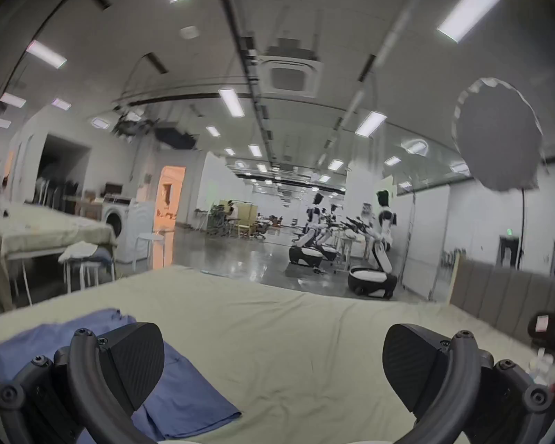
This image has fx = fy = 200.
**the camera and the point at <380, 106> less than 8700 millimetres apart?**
yes

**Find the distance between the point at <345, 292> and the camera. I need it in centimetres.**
263.7 centimetres

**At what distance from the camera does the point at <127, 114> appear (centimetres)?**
483.0 centimetres

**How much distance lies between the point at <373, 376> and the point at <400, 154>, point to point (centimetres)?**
958.0 centimetres

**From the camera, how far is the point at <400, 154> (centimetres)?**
753.1 centimetres

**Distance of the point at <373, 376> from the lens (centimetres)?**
38.5 centimetres

